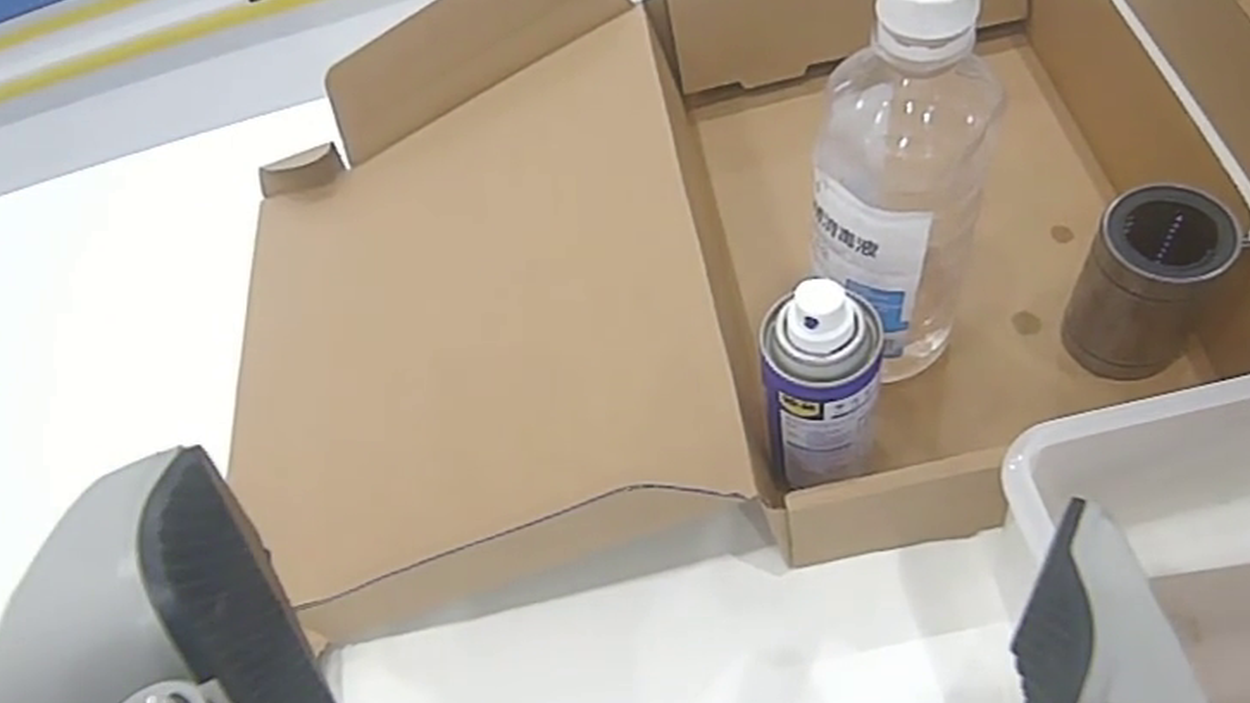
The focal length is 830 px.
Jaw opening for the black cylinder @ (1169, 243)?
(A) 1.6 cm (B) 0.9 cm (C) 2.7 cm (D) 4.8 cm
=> D
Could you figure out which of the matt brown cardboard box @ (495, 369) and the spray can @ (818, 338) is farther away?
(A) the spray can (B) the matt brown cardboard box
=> B
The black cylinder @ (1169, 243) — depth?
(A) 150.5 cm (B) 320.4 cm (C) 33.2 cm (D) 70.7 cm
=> C
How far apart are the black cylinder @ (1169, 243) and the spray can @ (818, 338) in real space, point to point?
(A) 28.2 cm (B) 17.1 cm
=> B
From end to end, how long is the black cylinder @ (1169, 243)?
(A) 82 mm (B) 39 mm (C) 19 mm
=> A
